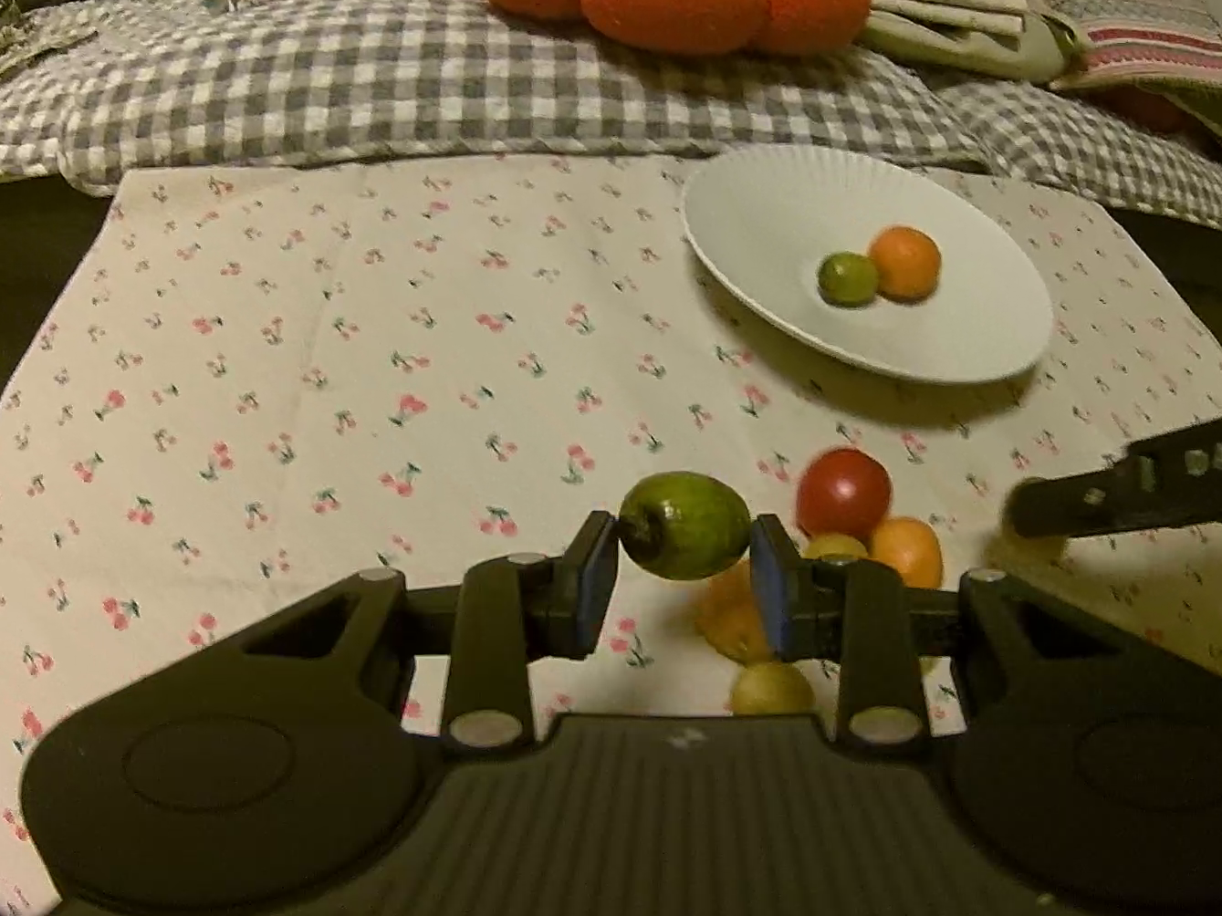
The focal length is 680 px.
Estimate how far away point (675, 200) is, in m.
0.41
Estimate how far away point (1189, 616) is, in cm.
24.4
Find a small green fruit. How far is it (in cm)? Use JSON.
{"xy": [847, 278], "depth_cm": 35.0}
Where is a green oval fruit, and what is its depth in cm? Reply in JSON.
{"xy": [687, 525], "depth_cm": 14.1}
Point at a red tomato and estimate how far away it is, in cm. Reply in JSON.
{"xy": [842, 488], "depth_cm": 24.3}
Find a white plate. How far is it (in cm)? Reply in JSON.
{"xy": [767, 213], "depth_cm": 38.7}
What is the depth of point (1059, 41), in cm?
60.2
